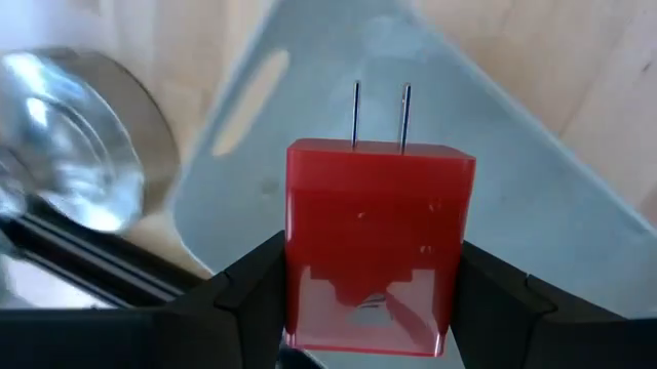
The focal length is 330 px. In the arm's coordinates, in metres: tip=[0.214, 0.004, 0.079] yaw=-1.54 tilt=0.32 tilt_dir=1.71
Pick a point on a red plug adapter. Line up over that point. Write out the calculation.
Red plug adapter: pixel (375, 246)
Spot straight below the gripper: (362, 245)
Error right in the picture ≈ 0.008 m
Error up in the picture ≈ 0.014 m
Picture right, in the arm's axes = (cos(yaw), sin(yaw)) = (cos(-1.54), sin(-1.54)) = (0.031, -1.000)
Picture up, in the arm's axes = (-sin(yaw), cos(yaw)) = (1.000, 0.031)
Move = error right * picture right + error up * picture up = 0.008 * (0.031, -1.000) + 0.014 * (1.000, 0.031) = (0.014, -0.008) m
Goal = tip + move = (0.214, 0.004) + (0.014, -0.008) = (0.228, -0.004) m
Length of the move = sqrt(0.014^2 + (-0.008)^2) = 0.016 m
Already lined up (within 0.02 m)? 0.016 < 0.02, so yes
